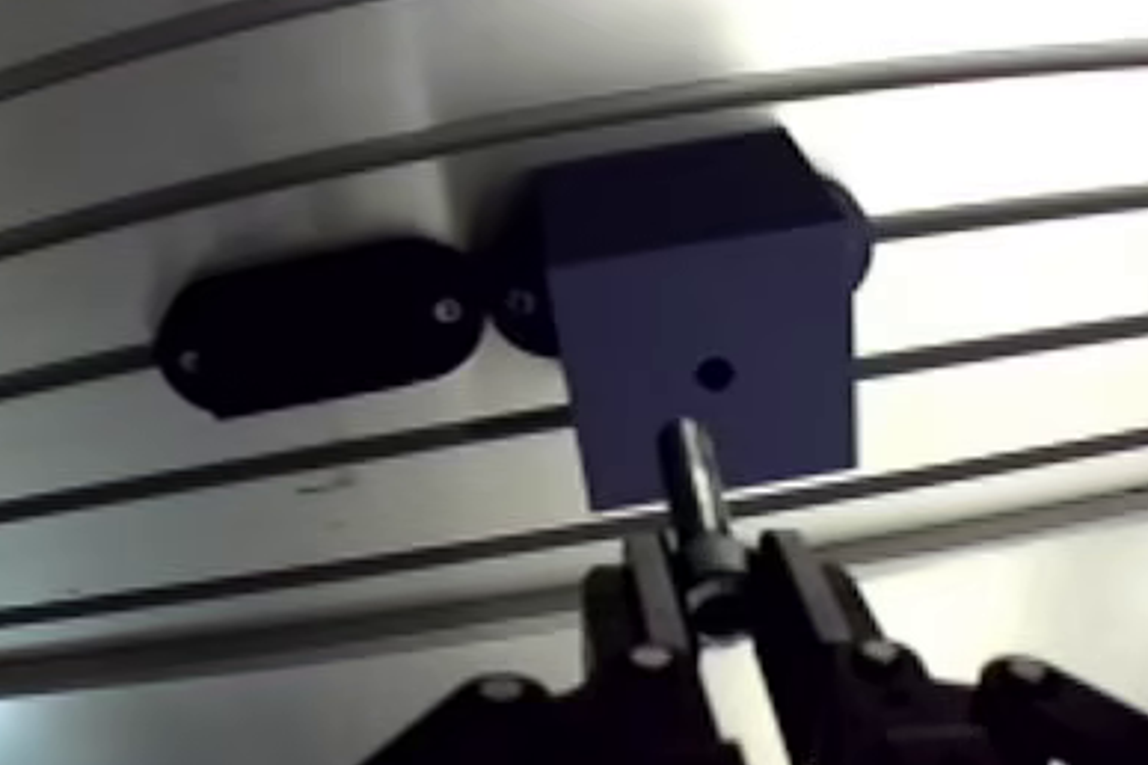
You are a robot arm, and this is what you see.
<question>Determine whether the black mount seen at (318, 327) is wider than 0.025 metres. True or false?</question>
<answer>True</answer>
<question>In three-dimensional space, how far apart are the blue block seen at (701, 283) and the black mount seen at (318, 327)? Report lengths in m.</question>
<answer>About 0.122 metres, straight-line.</answer>
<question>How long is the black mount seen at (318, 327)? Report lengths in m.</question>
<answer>Probably 0.104 metres.</answer>
